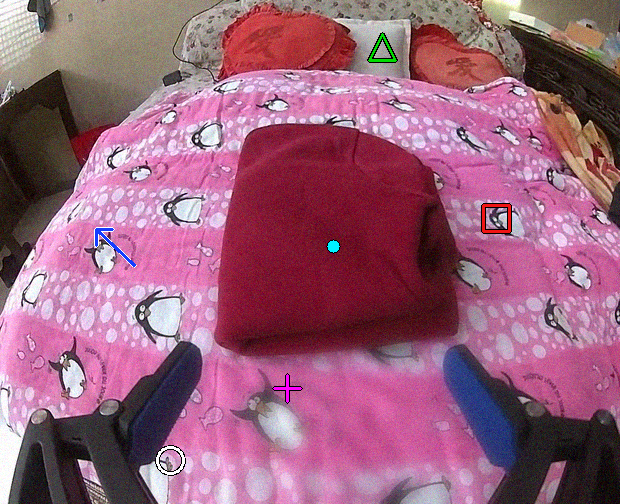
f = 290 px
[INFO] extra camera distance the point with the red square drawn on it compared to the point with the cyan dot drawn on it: 7.4 cm
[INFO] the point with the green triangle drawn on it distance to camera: 71.1 cm
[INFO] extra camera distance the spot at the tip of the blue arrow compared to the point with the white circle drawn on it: 13.4 cm
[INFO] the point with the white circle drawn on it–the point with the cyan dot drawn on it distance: 20.4 cm
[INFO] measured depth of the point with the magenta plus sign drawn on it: 19.3 cm
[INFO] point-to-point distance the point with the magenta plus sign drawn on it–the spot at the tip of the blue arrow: 29.1 cm
